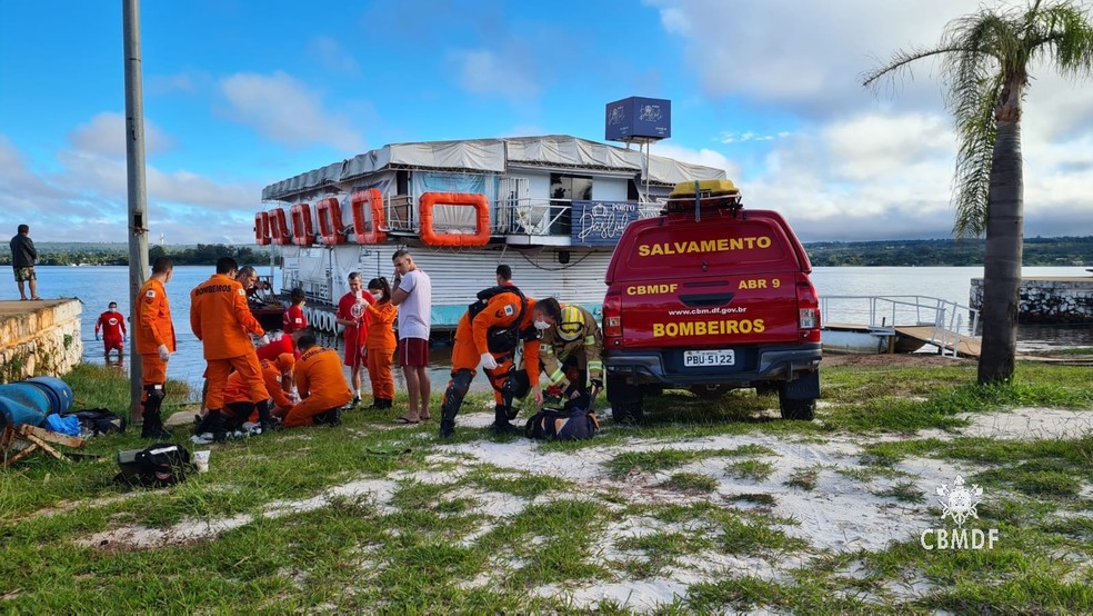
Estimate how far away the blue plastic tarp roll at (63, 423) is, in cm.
626.6
